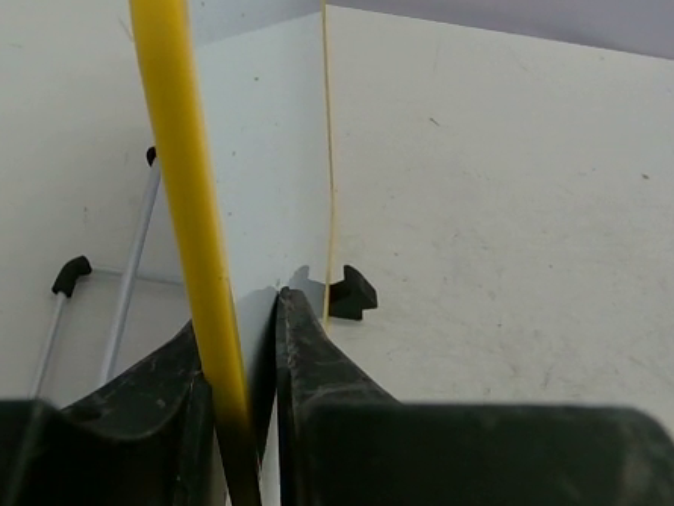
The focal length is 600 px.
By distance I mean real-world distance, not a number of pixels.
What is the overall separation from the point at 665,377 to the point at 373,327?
20.3cm

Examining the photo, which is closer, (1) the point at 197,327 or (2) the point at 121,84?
(1) the point at 197,327

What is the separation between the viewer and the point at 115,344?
0.987 feet

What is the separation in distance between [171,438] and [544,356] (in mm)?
359

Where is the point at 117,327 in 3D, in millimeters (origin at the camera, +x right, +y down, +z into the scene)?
(-117, 40, 307)

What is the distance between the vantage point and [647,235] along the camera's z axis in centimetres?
50.7

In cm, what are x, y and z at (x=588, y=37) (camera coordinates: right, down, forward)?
(29.0, -25.0, 70.8)

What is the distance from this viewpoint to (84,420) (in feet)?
0.225

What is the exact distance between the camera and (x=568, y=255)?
461 millimetres

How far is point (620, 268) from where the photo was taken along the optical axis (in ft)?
1.538

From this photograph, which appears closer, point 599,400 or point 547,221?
point 599,400

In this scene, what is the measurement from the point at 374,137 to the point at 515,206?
0.122 m

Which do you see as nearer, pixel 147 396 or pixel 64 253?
pixel 147 396

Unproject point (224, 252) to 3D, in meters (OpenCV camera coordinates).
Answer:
(-0.016, 0.000, 0.083)

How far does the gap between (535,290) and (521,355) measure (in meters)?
0.059

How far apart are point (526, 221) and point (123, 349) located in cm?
31.4

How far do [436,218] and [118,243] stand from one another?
0.224 m

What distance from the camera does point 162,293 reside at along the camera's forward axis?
32.9 cm

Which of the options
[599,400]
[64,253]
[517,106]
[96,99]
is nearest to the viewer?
[64,253]

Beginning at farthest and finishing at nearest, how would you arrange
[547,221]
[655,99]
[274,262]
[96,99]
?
[655,99]
[547,221]
[96,99]
[274,262]

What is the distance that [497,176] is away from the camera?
495 mm

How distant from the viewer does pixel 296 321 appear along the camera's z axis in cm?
11.9

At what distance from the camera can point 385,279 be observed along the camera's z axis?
0.388 m
